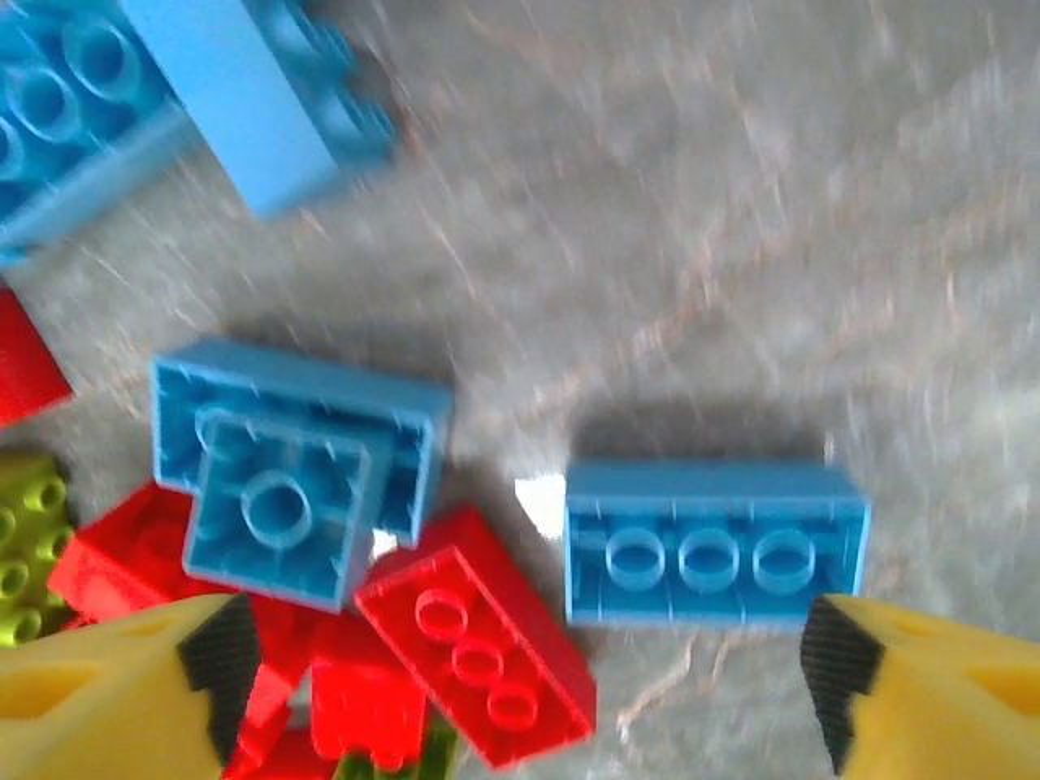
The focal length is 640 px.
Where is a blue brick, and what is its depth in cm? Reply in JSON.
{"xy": [670, 543], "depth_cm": 14.3}
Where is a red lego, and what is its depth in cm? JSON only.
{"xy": [449, 602], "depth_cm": 15.1}
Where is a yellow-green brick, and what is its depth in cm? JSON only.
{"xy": [34, 520], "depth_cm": 17.2}
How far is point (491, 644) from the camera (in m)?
0.154
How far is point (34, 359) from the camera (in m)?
0.163
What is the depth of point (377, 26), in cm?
13.1
